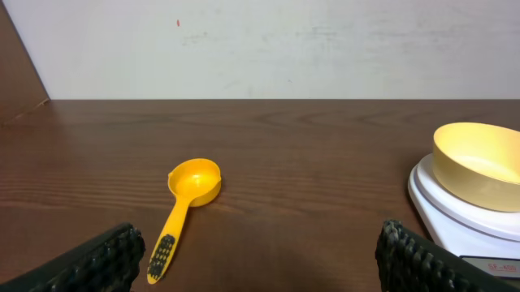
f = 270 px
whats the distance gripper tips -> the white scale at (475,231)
0.269 meters
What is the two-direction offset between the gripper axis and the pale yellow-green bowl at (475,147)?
right 0.261 meters, then down 0.069 meters
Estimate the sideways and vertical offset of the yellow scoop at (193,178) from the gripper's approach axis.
left 0.090 meters, then down 0.120 meters
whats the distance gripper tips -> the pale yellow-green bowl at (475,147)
0.345 meters
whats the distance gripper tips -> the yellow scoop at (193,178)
0.269 meters
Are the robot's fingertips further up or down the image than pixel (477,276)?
up
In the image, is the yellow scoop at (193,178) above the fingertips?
yes
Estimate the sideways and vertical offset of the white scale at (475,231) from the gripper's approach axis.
right 0.210 meters, then down 0.115 meters
